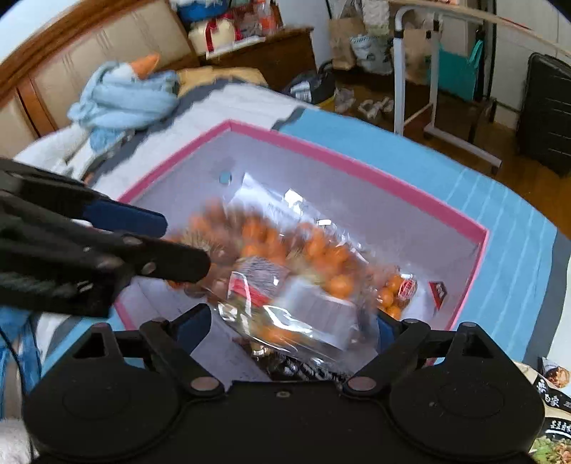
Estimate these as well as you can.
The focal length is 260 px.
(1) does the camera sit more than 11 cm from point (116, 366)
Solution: Nope.
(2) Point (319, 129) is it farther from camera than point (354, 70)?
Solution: Nope.
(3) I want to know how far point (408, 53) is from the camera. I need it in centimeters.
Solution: 82.4 cm.
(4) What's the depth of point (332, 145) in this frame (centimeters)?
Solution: 35.1 cm.
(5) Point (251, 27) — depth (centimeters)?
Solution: 75.7 cm.
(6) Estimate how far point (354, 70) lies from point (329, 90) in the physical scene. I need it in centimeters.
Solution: 63.1 cm.
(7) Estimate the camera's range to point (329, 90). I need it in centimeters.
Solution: 84.8 cm.
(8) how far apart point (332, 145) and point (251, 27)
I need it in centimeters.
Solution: 82.9 cm.
